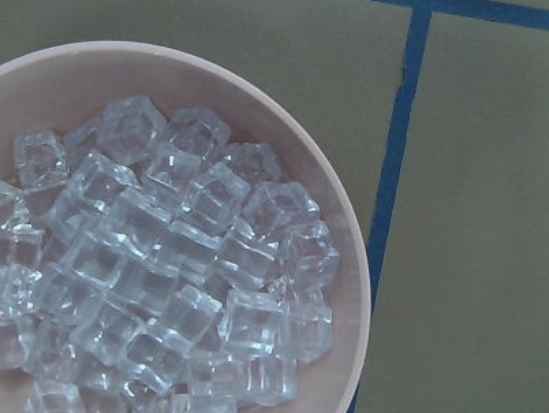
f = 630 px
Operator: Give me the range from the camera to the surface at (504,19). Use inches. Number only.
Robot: 12.9
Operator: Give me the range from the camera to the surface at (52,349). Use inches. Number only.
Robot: 11.6
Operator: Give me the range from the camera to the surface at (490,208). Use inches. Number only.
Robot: 13.0
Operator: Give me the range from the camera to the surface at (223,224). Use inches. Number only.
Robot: 11.2
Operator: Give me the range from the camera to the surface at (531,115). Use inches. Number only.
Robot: 12.9
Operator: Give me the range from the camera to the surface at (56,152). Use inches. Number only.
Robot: 11.8
